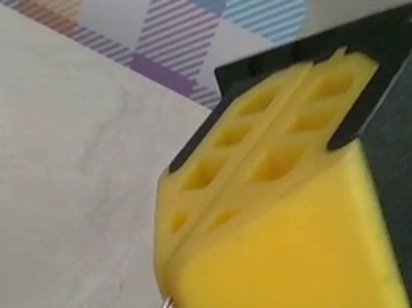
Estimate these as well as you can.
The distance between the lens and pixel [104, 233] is 488 millimetres.
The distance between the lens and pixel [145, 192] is 549 millimetres.
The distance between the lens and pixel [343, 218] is 103 millimetres.
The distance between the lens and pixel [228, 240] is 104 millimetres.
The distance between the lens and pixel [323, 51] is 147 millimetres.
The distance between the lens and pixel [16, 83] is 620 millimetres.
